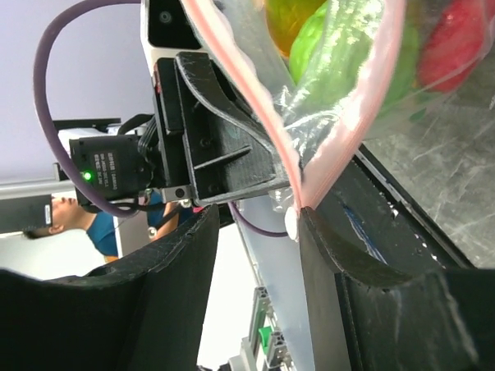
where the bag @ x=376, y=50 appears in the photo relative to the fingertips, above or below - above
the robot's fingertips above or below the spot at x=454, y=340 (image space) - above
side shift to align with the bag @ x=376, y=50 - right: 4.5 cm
